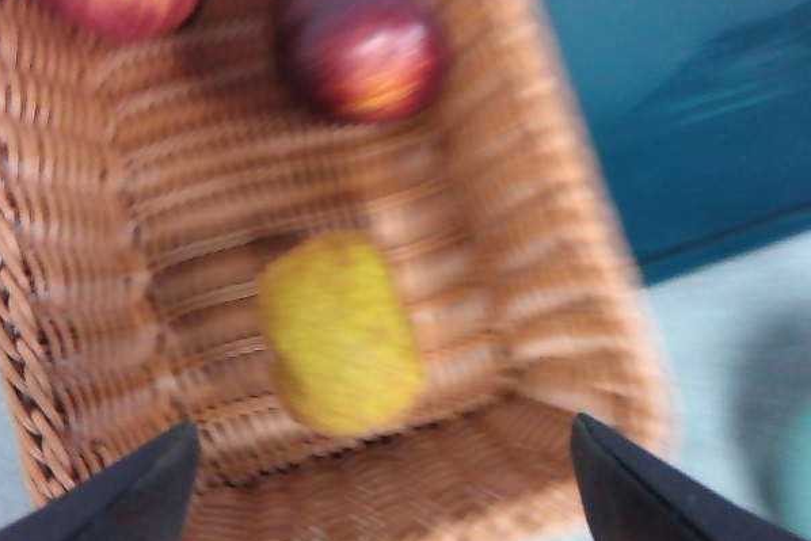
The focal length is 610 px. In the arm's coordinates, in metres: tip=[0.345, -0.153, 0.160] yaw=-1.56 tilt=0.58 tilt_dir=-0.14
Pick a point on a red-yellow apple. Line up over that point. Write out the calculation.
Red-yellow apple: pixel (122, 0)
Going straight down, the gripper lands at: (367, 428)
Error right in the image ≈ -0.083 m
Error up in the image ≈ 0.143 m
Image right, in the arm's axes = (cos(yaw), sin(yaw)) = (cos(-1.56), sin(-1.56)) = (0.011, -1.000)
Image up, in the arm's axes = (-sin(yaw), cos(yaw)) = (1.000, 0.011)
Move = error right × image right + error up × image up = -0.083 × (0.011, -1.000) + 0.143 × (1.000, 0.011) = (0.142, 0.085) m
Goal = tip + move = (0.345, -0.153) + (0.142, 0.085) = (0.487, -0.068) m
Length of the move = √(0.142² + 0.085²) = 0.165 m
Lined up to begin with (within 0.02 m)? 0.165 ≥ 0.02, so no
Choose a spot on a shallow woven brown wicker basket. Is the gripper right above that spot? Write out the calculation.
Shallow woven brown wicker basket: pixel (137, 176)
Going straight down, the gripper lands at: (367, 428)
Error right in the image ≈ -0.090 m
Error up in the image ≈ 0.099 m
Image right, in the arm's axes = (cos(yaw), sin(yaw)) = (cos(-1.56), sin(-1.56)) = (0.011, -1.000)
Image up, in the arm's axes = (-sin(yaw), cos(yaw)) = (1.000, 0.011)
Move = error right × image right + error up × image up = -0.090 × (0.011, -1.000) + 0.099 × (1.000, 0.011) = (0.098, 0.091) m
Goal = tip + move = (0.345, -0.153) + (0.098, 0.091) = (0.443, -0.062) m
Length of the move = √(0.098² + 0.091²) = 0.134 m
Lined up (within 0.02 m)? 0.134 ≥ 0.02, so no
